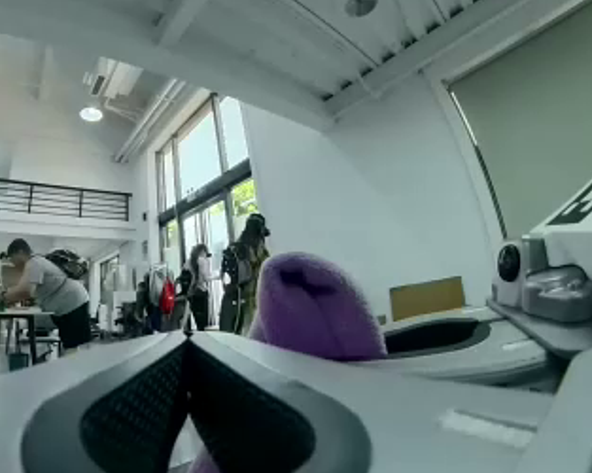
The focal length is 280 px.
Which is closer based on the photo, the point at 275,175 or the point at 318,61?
the point at 318,61

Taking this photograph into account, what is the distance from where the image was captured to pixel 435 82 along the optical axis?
93.82 inches

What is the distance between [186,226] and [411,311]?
444.8cm

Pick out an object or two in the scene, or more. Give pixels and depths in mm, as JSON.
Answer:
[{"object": "cloth", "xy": [313, 303], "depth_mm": 130}]

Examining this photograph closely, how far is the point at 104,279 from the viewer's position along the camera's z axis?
6137 mm

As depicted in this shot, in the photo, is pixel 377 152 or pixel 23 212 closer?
pixel 377 152

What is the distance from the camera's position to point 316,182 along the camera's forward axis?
3.177 m

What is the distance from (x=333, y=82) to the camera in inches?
105.98

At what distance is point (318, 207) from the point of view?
318.5cm

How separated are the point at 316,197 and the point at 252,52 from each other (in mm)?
1655

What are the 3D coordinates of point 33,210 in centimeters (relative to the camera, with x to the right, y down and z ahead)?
(-568.1, -39.0, 450.6)

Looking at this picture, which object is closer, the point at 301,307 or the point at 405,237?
the point at 301,307

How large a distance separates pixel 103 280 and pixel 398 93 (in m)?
7.287

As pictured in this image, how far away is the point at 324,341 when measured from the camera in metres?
0.128

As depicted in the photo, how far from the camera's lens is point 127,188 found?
6.433 meters

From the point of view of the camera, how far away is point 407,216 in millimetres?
2624

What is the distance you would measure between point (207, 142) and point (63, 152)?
3780 millimetres

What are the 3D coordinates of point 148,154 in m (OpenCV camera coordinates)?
(-3.484, -1.987, 6.063)
